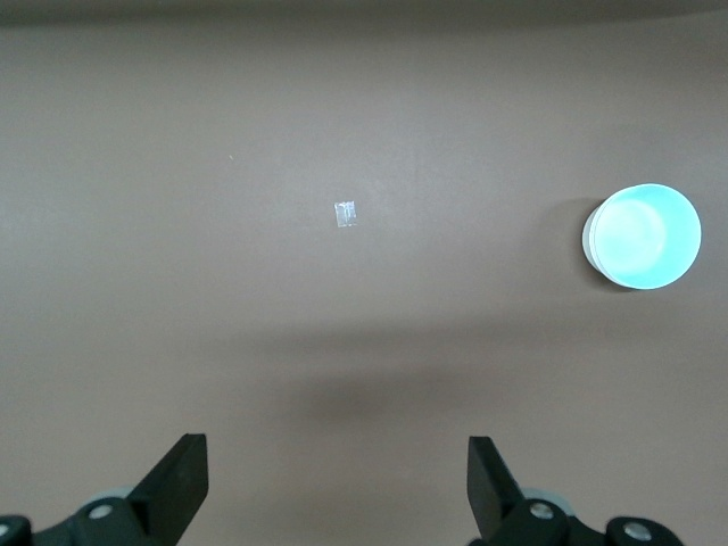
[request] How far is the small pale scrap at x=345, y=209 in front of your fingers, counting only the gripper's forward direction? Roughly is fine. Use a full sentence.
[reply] Moving straight along its axis, the tool tip reaches the level of the small pale scrap at x=345, y=209 after 40 cm.
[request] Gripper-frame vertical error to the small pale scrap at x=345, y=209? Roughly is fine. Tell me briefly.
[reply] It's 11 cm up.
